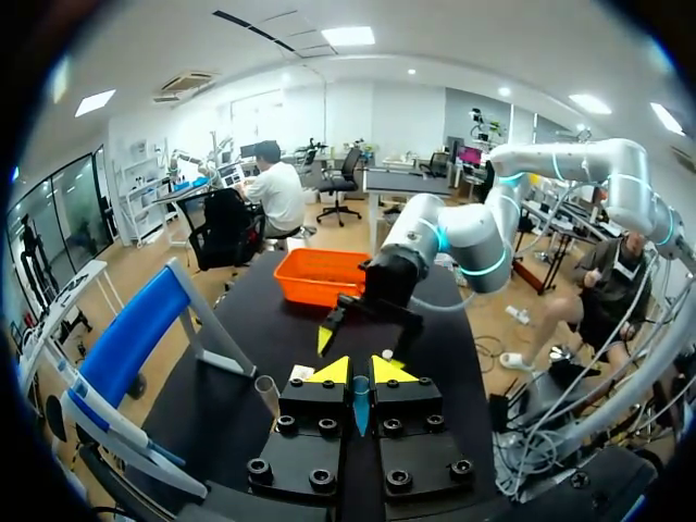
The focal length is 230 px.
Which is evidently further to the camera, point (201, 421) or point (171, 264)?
point (201, 421)

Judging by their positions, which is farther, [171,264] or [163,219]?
[163,219]

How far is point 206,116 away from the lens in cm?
356.4

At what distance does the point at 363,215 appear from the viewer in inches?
128.06

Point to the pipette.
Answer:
(361, 399)

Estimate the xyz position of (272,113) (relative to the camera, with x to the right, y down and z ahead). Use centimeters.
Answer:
(-200.0, -365.5, 411.2)

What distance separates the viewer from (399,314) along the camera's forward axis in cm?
32.1

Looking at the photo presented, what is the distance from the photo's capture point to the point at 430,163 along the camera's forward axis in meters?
4.174

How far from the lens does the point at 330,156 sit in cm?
373.8

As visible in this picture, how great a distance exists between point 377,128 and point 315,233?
10.290 feet

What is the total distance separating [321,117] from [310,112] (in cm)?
29.1

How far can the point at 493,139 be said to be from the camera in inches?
65.51

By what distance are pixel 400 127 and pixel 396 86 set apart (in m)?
0.992

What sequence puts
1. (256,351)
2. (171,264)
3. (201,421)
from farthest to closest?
1. (256,351)
2. (201,421)
3. (171,264)

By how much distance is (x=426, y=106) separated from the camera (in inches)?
151.68

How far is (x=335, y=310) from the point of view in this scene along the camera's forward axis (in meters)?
0.335

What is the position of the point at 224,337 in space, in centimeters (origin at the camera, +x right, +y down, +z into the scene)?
(-24.0, 11.6, 35.0)

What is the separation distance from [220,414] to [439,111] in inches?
219.04
